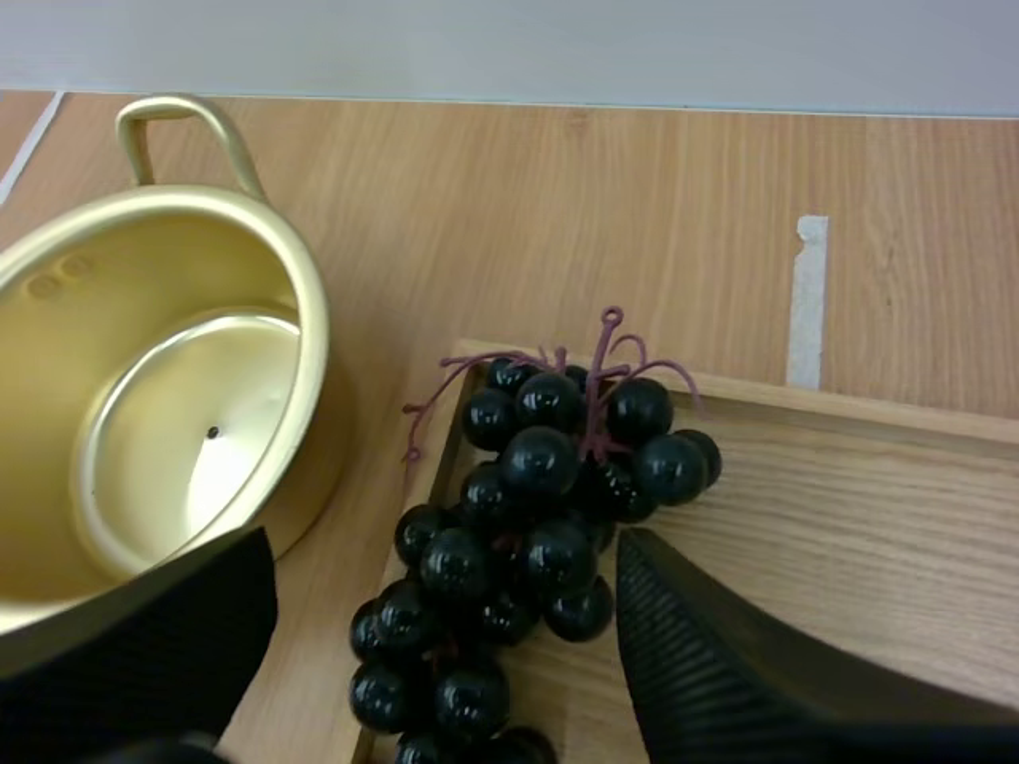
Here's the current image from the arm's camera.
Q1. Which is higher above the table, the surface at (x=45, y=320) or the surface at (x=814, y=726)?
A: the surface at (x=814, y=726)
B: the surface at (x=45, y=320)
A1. A: the surface at (x=814, y=726)

